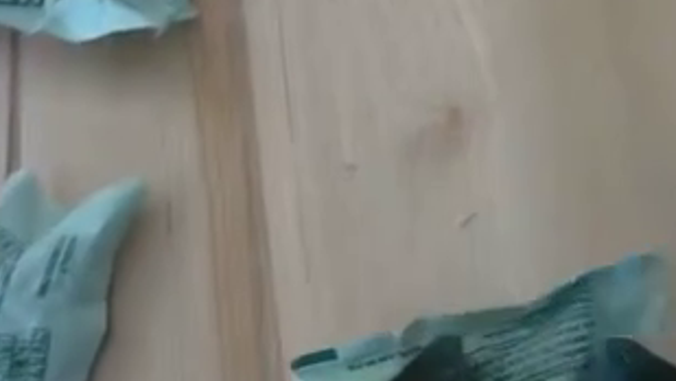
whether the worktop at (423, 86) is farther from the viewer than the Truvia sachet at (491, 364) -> Yes
